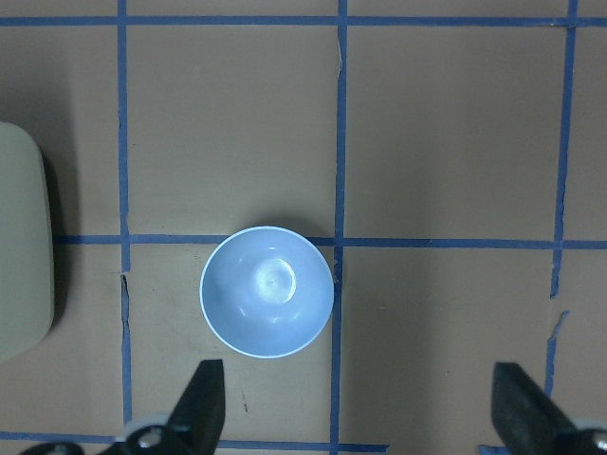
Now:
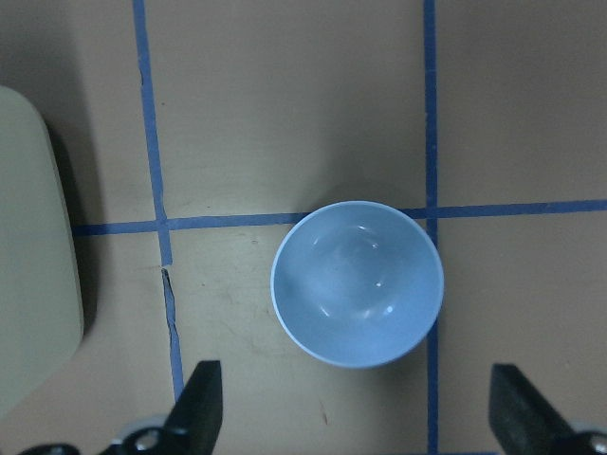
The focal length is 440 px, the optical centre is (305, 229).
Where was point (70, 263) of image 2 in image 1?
[48, 263]
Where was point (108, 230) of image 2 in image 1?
[82, 241]
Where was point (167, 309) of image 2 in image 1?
[123, 307]
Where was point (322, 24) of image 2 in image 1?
[258, 94]
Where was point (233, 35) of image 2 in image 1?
[191, 98]
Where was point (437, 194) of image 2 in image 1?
[344, 227]
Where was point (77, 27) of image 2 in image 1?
[73, 85]
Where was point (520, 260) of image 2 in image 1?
[407, 284]
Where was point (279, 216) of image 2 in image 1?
[218, 237]
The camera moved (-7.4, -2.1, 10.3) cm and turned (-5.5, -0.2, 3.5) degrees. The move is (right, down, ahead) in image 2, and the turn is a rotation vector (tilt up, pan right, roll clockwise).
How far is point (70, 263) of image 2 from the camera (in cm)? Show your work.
Match in image 1: (48, 263)
Lens distortion: small
With the camera's turn undone = (48, 263) rotated by (5.5, 0.2, -3.5) degrees = (52, 236)
Parallax in y = 236 − 263 = -27 px
Pixels from centre = 236 − 229 = 7 px
Depth = (focal length × move down − pixels from centre × move ahead) ÷ parallax = (440 × (-2.1) − 7 × 10.3) ÷ (-27) = (-924 − 72.1) ÷ (-27) = -996.1 ÷ (-27) = 36.9 cm
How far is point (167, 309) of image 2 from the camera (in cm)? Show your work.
Match in image 1: (123, 307)
Lens distortion: small
With the camera's turn undone = (123, 307) rotated by (5.5, 0.2, -3.5) degrees = (131, 275)
Parallax in x = 131 − 167 = -36 px
Pixels from centre = 131 − 305 = -174 px
Depth = (focal length × move right − pixels from centre × move ahead) ÷ parallax = (440 × (-7.4) − (-174) × 10.3) ÷ (-36) = (-3256 − (-1792.2)) ÷ (-36) = -1463.8 ÷ (-36) = 40.7 cm
